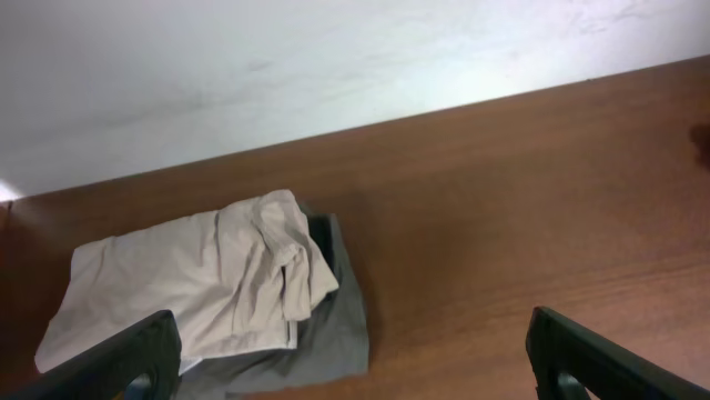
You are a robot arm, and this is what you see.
To line up on the grey garment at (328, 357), the camera view shows the gripper should go down.
Along the tool axis, the grey garment sits beyond the tool tip by 227 millimetres.
The off-center distance of the grey garment from the gripper centerline is 32 millimetres to the left.
